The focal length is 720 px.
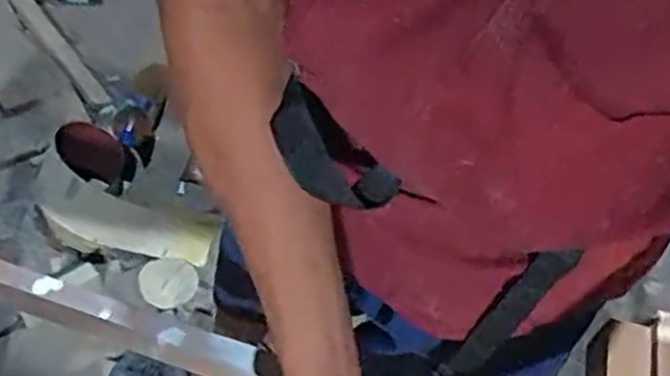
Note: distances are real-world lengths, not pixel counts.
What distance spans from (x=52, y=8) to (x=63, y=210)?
0.768 metres

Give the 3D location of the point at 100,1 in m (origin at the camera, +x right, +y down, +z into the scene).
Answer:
(-0.644, -0.513, 1.981)

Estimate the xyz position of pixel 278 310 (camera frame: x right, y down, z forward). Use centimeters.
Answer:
(-3.5, 7.6, 45.0)

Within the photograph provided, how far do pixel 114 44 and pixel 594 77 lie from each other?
1861mm

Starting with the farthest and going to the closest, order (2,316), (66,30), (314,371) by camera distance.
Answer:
(66,30) → (2,316) → (314,371)

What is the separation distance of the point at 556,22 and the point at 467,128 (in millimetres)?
72

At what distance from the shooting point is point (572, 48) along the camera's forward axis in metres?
0.250

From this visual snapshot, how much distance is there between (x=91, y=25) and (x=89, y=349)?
0.934m

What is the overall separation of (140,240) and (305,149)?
1.182 metres

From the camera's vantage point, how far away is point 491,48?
27.9cm

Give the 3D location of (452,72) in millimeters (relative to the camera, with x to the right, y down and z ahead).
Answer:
(49, -49, 301)

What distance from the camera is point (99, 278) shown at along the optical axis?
57.68 inches

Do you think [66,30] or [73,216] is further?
[66,30]

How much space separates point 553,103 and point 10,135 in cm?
168.9

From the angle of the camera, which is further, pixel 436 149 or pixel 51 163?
pixel 51 163

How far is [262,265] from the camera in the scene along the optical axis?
1.461 ft

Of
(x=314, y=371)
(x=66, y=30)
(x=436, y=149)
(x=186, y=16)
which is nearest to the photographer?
(x=436, y=149)

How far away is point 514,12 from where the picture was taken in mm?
263

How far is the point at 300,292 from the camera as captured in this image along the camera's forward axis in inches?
17.82

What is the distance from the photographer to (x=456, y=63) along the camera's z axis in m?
0.297

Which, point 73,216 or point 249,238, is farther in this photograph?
point 73,216

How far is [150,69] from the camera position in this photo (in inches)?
69.06

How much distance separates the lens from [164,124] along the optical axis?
67.22 inches
